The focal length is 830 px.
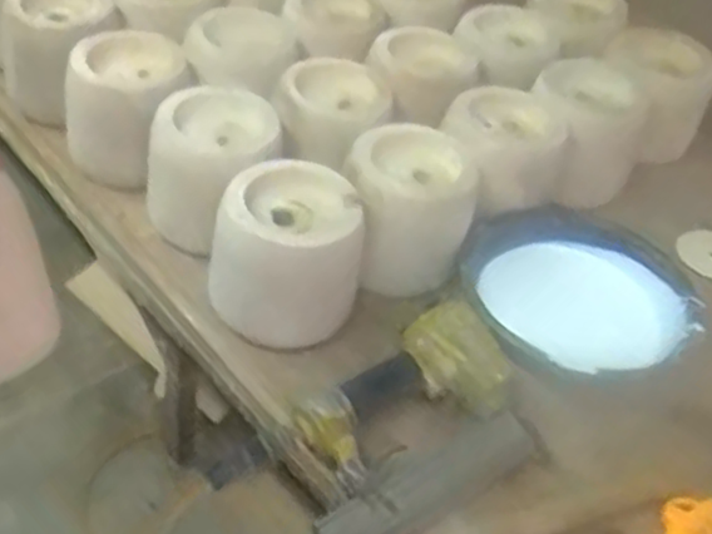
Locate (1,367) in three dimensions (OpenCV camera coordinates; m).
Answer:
(-0.223, 0.064, 0.509)

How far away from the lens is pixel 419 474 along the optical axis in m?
0.673

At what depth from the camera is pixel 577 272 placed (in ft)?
2.771

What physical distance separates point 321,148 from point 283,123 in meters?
0.050

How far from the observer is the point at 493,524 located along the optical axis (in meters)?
0.666

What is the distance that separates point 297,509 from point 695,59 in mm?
863

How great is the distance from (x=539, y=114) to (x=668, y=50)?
23.9 cm

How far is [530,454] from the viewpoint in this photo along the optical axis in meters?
0.708

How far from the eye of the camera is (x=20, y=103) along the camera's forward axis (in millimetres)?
930

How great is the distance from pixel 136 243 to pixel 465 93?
373mm

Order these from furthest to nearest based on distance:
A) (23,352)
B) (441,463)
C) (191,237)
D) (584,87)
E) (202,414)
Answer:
(202,414) → (584,87) → (191,237) → (441,463) → (23,352)

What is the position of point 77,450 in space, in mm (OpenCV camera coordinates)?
(-461, 304, 1348)

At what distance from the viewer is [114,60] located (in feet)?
2.742

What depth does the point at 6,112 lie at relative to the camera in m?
0.958

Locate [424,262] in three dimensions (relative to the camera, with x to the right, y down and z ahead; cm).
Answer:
(6.1, -0.4, 75.8)

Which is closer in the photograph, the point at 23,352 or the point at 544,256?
the point at 23,352

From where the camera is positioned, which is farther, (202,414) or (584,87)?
(202,414)

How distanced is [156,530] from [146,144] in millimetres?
705

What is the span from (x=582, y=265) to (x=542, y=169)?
10.5 cm

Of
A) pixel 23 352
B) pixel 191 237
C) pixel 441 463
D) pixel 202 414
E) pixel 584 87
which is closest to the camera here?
pixel 23 352

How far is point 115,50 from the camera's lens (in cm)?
83.7

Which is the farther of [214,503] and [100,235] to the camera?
[214,503]

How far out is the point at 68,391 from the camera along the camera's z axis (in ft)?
4.593
